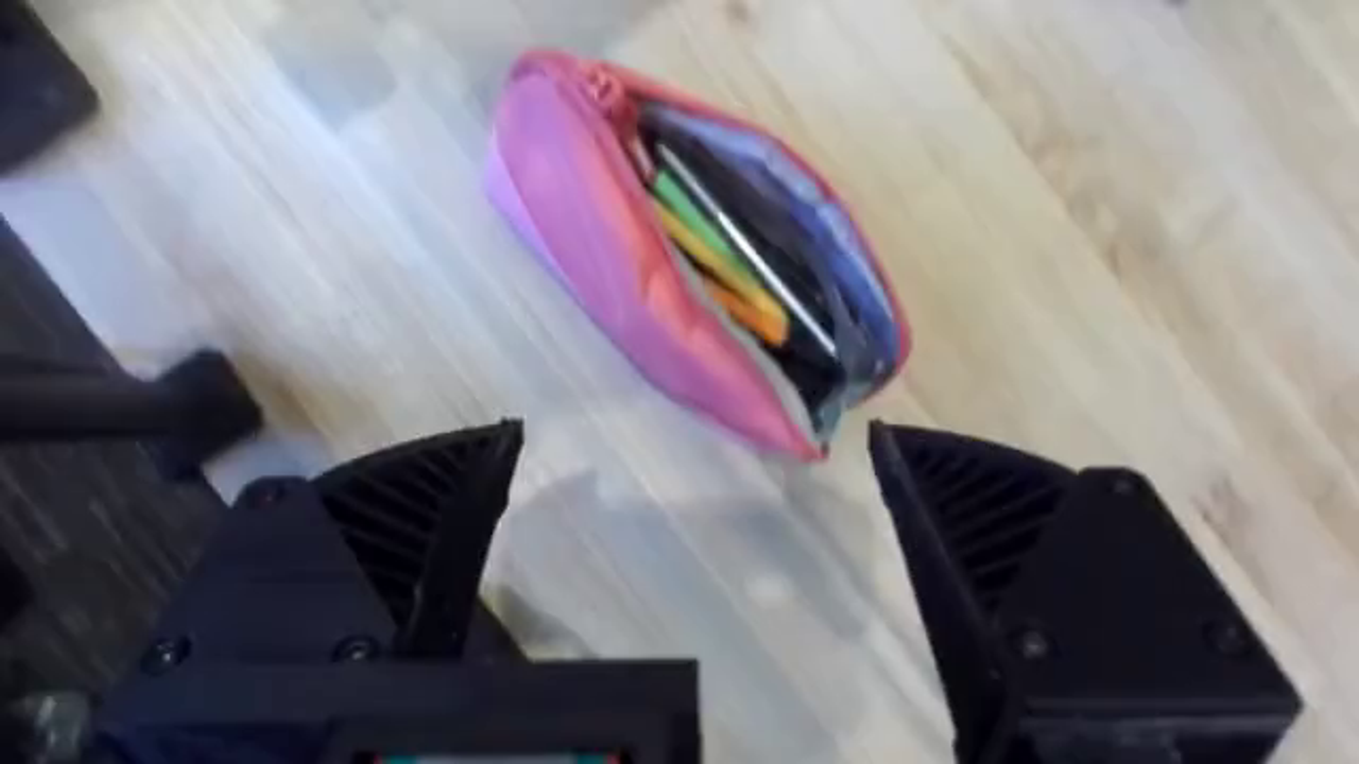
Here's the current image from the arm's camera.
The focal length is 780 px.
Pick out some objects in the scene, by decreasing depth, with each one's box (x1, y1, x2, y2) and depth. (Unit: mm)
yellow pen: [654, 202, 788, 327]; 380 mm
green pen: [652, 168, 756, 280]; 371 mm
black pen: [654, 140, 839, 359]; 360 mm
pink pencil case: [486, 51, 911, 461]; 340 mm

